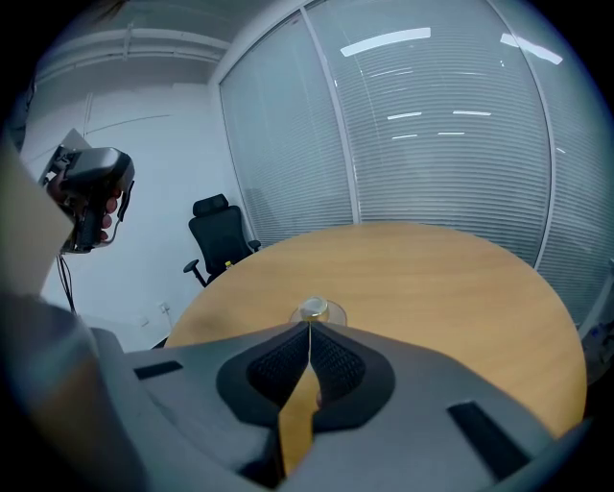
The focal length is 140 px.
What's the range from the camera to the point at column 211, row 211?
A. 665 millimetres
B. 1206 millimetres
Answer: B
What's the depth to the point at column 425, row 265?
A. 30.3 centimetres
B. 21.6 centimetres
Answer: A
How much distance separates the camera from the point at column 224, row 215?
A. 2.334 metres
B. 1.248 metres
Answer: B
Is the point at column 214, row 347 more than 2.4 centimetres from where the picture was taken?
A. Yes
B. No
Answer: A
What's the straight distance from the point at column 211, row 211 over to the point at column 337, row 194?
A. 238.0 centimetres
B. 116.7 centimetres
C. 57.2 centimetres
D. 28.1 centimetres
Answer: B
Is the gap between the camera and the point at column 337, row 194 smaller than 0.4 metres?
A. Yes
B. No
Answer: B
